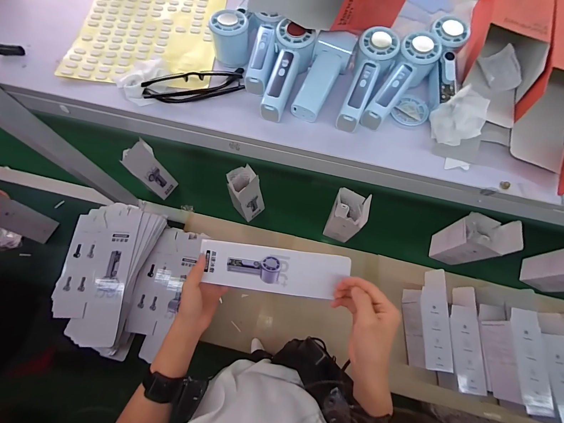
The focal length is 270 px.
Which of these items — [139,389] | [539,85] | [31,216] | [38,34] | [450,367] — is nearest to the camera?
[539,85]

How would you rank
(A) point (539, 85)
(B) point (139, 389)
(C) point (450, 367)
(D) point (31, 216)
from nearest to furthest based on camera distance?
(A) point (539, 85) < (B) point (139, 389) < (C) point (450, 367) < (D) point (31, 216)

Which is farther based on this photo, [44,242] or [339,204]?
[44,242]

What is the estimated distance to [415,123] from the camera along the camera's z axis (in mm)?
410

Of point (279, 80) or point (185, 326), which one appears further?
point (185, 326)

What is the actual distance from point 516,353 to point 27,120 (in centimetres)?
109.4

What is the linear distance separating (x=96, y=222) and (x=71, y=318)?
0.205 meters

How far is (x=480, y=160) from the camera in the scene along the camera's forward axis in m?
0.391

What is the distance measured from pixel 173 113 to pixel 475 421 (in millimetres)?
1361

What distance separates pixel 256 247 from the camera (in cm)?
44.2

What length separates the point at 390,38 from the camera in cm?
39.0

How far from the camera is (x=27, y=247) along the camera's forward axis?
797 mm

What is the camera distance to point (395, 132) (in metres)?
0.407

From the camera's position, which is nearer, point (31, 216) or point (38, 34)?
point (38, 34)

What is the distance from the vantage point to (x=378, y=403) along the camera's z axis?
13.62 inches

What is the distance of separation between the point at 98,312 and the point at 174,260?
18.1cm

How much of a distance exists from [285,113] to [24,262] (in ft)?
2.866

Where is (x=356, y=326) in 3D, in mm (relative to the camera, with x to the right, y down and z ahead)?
(96, 149, 351)

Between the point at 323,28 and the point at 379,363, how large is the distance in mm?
466

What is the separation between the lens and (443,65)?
39.8 cm

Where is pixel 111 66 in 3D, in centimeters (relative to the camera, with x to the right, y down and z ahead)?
(-27.6, -23.4, 43.9)

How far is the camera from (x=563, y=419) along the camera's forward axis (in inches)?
23.16

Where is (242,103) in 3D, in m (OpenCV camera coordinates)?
(-0.059, -0.164, 0.413)
